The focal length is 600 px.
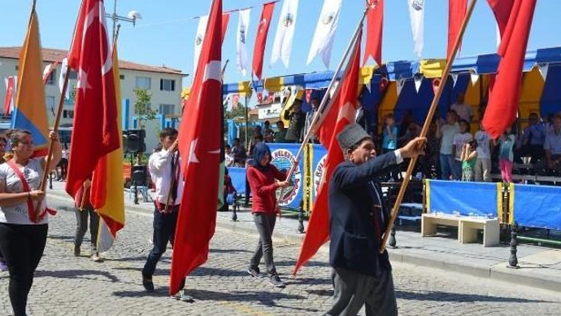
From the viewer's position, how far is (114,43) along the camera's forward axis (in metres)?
8.43

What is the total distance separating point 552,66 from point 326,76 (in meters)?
5.30

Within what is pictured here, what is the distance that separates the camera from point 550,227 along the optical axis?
10.1 m

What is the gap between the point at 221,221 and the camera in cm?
1428

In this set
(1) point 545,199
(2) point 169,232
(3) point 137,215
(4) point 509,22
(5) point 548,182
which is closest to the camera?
(4) point 509,22

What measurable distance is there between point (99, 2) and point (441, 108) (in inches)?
471

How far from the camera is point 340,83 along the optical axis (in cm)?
743

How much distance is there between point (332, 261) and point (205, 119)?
86.2 inches

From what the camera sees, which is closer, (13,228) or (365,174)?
(365,174)

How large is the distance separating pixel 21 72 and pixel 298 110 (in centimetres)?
982

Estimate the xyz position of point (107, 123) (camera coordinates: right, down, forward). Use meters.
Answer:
(-1.84, -0.37, 6.37)

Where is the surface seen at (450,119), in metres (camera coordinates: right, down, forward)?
(3.89, -0.88, 13.57)

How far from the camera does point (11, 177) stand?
5.61 m

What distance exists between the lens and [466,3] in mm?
10853

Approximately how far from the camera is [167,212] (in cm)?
715

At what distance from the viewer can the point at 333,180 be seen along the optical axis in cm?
451

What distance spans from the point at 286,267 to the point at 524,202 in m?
4.58

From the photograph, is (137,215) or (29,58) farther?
(137,215)

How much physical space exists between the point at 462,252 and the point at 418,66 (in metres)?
4.50

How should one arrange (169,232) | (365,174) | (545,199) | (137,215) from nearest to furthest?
1. (365,174)
2. (169,232)
3. (545,199)
4. (137,215)

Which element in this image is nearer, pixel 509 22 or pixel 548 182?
pixel 509 22

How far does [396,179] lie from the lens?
14.5 meters

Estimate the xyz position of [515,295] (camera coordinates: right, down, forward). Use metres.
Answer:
(3.10, 1.81, 7.81)
